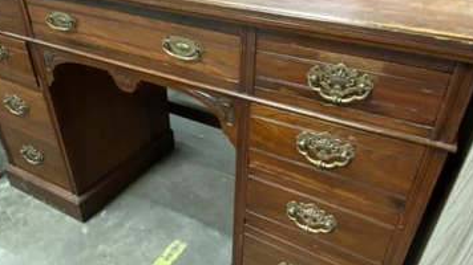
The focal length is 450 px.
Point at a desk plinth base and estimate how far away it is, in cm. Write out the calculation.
Pixel: (98, 188)
Edges: (15, 187), (173, 147)
Size in pixels = sqrt((173 - 15)**2 + (187 - 147)**2) = 163 px
Real size ~ 58.3 cm
Depth = focal length * real size / size in pixels = 450 * 58.3 / 163 = 161.0 cm
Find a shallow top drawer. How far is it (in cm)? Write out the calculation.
Pixel: (140, 37)
Edges: (28, 11), (238, 64)
Size in pixels = sqrt((238 - 28)**2 + (64 - 11)**2) = 217 px
Real size ~ 47.8 cm
Depth = focal length * real size / size in pixels = 450 * 47.8 / 217 = 99.1 cm
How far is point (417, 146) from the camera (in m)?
0.791
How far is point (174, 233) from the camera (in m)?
1.515
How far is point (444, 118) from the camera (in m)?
0.749
